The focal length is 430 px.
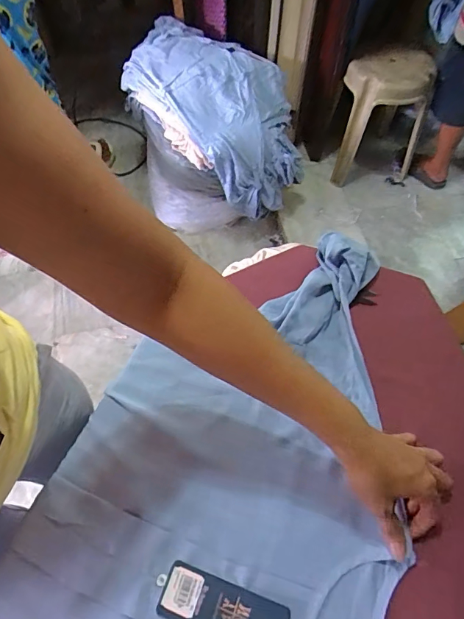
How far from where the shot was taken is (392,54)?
148.1cm

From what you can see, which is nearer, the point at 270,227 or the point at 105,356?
the point at 105,356

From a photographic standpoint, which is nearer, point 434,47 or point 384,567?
point 384,567

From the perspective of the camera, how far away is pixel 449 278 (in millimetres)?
1659

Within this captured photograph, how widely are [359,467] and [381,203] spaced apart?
5.081 feet

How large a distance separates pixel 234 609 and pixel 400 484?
0.197m

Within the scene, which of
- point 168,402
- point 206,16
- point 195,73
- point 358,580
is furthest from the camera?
point 206,16

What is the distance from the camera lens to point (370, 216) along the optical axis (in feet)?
5.677

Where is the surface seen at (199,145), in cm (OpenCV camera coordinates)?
(-10.3, -52.3, 134.7)

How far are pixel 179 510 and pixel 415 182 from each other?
1.795 metres

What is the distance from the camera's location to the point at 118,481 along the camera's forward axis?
47.8 centimetres

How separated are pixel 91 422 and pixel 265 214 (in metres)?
1.297

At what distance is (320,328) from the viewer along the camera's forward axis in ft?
1.817

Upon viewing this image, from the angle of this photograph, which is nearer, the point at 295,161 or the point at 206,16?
the point at 295,161

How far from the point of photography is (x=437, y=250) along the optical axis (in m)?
1.691

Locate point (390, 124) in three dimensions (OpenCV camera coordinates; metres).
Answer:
(0.671, -0.783, 1.795)

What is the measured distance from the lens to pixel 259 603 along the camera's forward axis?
1.345 ft

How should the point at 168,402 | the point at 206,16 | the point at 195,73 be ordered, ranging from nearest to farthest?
the point at 168,402
the point at 195,73
the point at 206,16

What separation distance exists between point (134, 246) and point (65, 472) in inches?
12.94

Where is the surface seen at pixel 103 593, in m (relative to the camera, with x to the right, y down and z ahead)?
(-0.126, 0.277, 0.421)

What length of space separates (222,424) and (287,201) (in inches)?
56.42

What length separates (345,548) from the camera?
43.2 cm

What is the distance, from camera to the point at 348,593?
1.352ft
